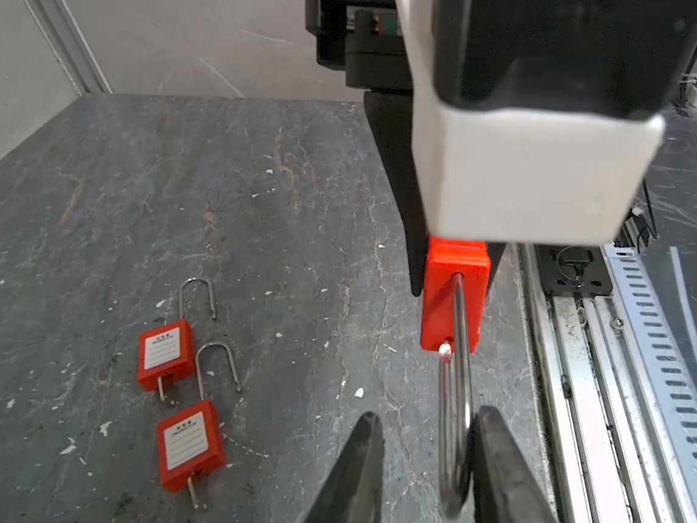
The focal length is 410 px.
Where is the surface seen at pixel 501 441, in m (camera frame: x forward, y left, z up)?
(0.082, -0.031, -0.033)

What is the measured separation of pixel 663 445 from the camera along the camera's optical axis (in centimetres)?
29.9

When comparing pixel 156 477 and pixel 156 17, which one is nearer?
pixel 156 477

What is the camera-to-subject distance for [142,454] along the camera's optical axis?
374 millimetres

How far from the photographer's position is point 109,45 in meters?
0.77

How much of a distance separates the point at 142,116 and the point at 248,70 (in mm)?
183

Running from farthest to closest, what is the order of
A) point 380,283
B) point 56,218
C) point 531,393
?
point 56,218 → point 380,283 → point 531,393

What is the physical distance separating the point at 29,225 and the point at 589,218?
65.5 centimetres

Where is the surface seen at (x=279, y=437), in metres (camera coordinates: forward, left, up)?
(0.361, 0.049, -0.127)

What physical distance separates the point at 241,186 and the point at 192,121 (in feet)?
0.64

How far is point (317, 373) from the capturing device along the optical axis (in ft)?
1.28

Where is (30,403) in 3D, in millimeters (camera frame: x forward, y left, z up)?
(417, 256, -106)

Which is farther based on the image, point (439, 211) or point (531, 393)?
point (531, 393)

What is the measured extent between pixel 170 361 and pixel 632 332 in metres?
0.42

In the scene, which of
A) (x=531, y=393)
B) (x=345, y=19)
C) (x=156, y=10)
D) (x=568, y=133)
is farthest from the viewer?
(x=156, y=10)

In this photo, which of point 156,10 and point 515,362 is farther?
point 156,10

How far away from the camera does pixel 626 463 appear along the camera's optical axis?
29.9 centimetres

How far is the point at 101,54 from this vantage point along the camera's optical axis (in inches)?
30.98

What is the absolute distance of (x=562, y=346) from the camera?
36.3 centimetres

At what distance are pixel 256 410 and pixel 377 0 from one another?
1.093 feet

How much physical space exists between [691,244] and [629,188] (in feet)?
1.65

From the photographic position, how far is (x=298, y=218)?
517 millimetres

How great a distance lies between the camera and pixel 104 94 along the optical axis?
30.51 inches
